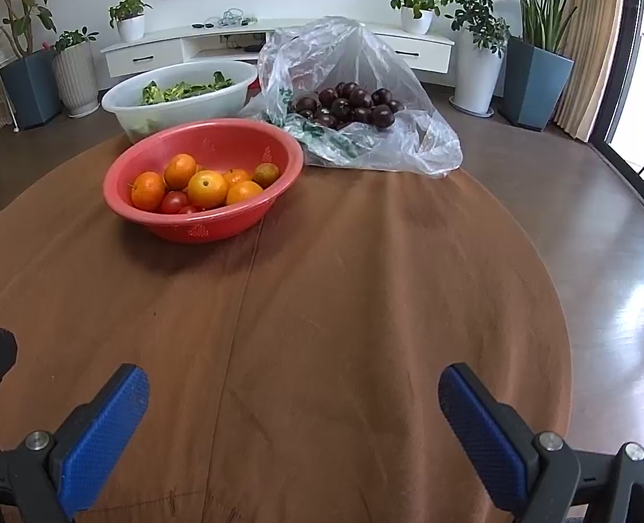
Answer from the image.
Find which of the red perforated plastic bowl @ x=199, y=226 and the spot at pixel x=95, y=224 lies farther from the camera. the spot at pixel x=95, y=224
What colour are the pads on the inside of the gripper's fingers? Dark blue
Estimate depth: the brown matt cloth table cover @ x=349, y=304. about 27.1 centimetres
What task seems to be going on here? A two-fingered gripper seems to be getting ready to handle or sort the produce on the table.
I'm trying to tell which is farther from the camera, the spot at pixel x=189, y=328 or the spot at pixel x=65, y=204. the spot at pixel x=65, y=204
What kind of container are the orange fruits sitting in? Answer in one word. Bowl
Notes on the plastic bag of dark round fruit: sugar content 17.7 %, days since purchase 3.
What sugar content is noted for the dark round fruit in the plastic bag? The noted sugar content is 17.7 %.
